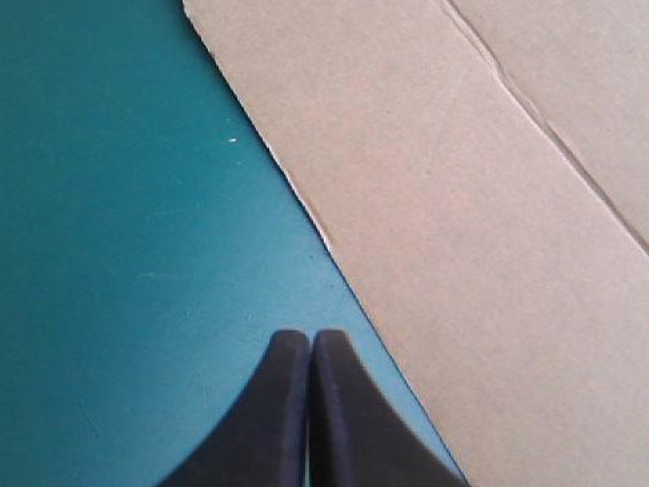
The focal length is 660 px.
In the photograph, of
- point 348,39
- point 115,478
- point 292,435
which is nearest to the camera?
point 292,435

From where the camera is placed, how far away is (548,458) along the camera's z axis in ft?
0.801

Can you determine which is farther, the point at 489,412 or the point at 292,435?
the point at 489,412

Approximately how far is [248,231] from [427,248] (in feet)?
0.239

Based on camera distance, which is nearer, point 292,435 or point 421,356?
point 292,435

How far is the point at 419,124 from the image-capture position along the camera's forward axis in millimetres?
288

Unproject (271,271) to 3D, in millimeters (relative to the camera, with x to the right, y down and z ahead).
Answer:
(-21, 11, 265)

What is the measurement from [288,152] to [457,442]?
133mm

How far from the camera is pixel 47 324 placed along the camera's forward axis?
257 mm

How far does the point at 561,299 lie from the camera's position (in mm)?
260

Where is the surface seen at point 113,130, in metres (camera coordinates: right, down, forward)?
(-0.094, -0.050, 0.288)

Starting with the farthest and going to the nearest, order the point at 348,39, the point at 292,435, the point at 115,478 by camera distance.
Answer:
the point at 348,39 > the point at 115,478 > the point at 292,435

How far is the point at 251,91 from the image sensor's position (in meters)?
0.294

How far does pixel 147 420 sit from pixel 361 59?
7.06 inches

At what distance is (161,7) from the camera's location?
31.2 cm

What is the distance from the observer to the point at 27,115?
29.0 cm

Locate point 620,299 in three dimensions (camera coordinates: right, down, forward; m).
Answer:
(0.113, 0.021, 0.261)

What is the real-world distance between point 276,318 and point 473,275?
0.079 meters

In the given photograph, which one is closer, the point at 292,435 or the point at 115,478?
the point at 292,435

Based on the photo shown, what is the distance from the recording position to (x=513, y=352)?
255 millimetres

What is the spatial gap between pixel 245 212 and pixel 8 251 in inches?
3.85

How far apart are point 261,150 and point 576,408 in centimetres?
16.0

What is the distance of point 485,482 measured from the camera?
242 millimetres
